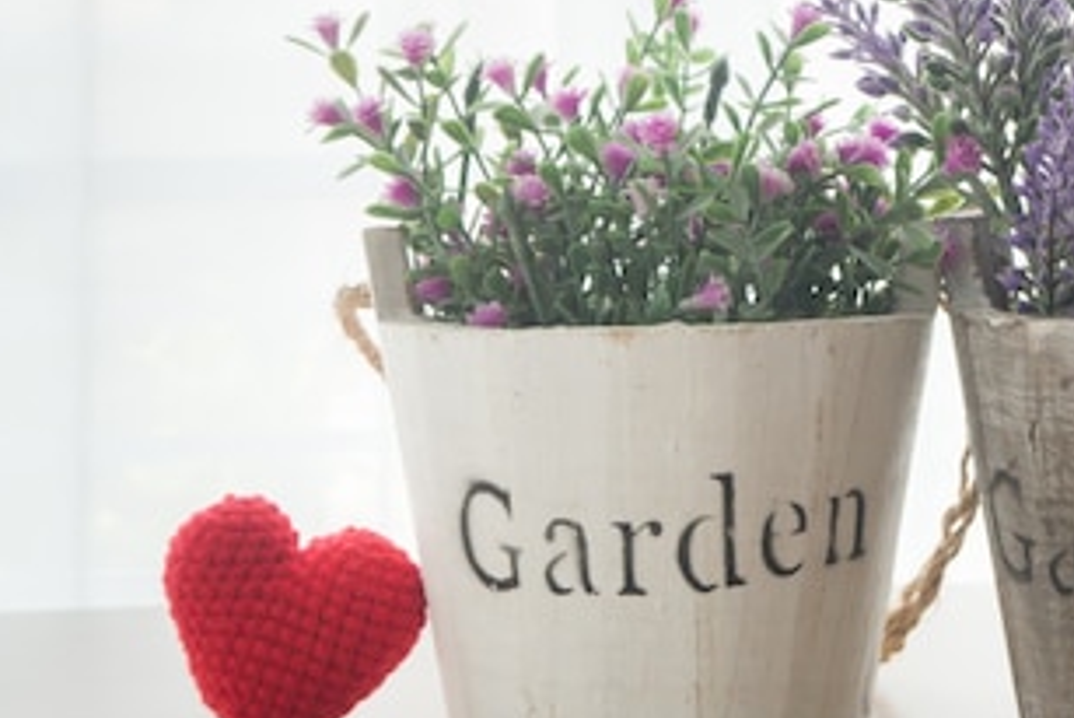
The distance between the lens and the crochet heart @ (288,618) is 76.1 cm.
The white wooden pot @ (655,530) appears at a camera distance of 72.3 cm.
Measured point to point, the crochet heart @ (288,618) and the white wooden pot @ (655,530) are 10.3 cm apart.
